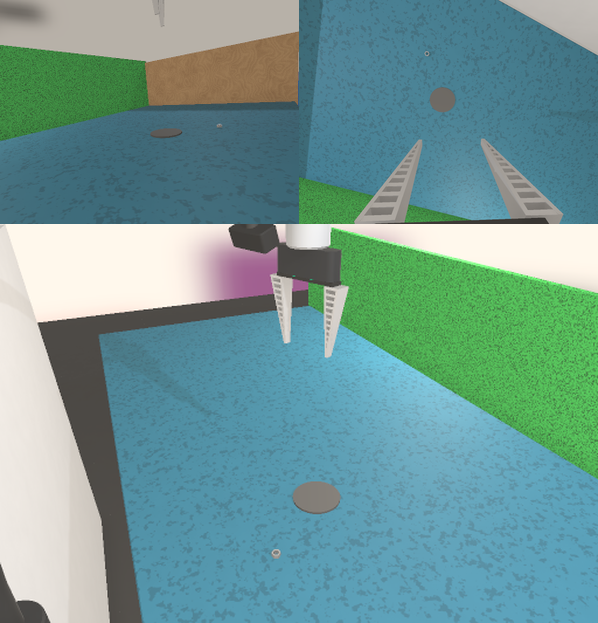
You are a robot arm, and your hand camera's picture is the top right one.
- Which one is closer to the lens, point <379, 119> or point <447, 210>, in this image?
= point <379, 119>
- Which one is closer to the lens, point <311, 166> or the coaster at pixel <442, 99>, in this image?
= coaster at pixel <442, 99>
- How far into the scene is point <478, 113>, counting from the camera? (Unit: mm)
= 480
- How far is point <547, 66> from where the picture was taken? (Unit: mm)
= 435
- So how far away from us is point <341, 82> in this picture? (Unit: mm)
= 428
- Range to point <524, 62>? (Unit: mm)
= 428
